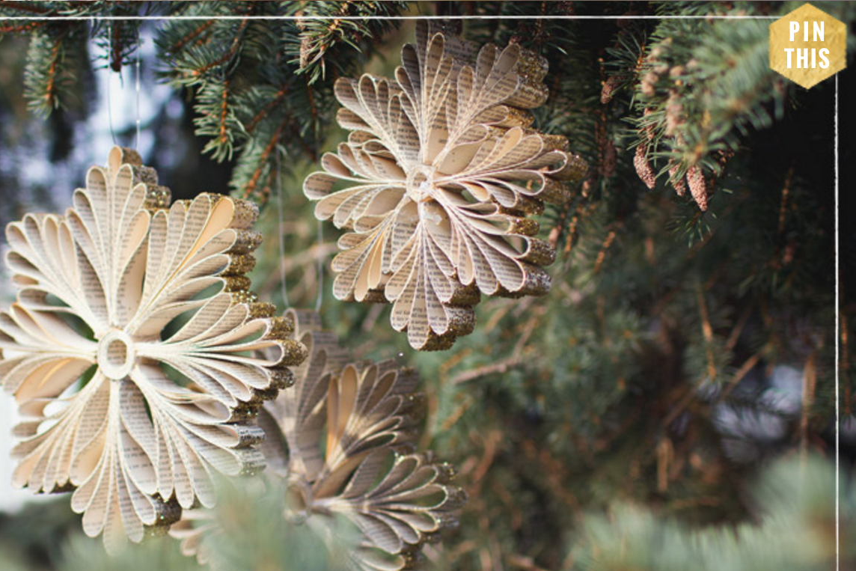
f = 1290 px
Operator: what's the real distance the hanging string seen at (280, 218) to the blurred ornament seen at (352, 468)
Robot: 9.6 cm.
